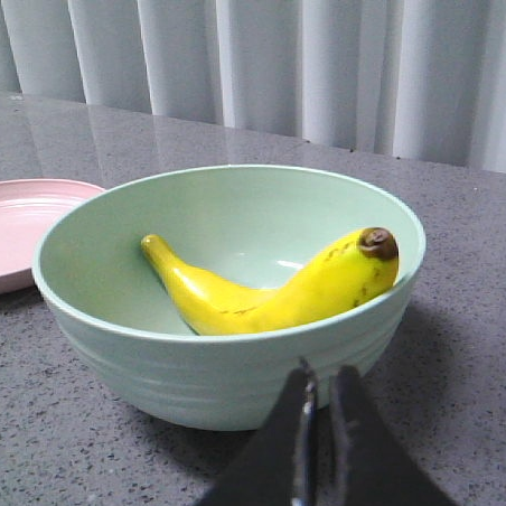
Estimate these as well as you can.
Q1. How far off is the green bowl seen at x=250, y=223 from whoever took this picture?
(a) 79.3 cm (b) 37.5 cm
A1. (b) 37.5 cm

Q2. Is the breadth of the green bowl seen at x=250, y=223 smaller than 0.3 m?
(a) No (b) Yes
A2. (b) Yes

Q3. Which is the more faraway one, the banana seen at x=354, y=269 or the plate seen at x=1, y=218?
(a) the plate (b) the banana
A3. (a) the plate

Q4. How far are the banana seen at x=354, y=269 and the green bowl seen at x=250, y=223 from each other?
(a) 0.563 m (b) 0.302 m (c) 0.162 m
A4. (c) 0.162 m

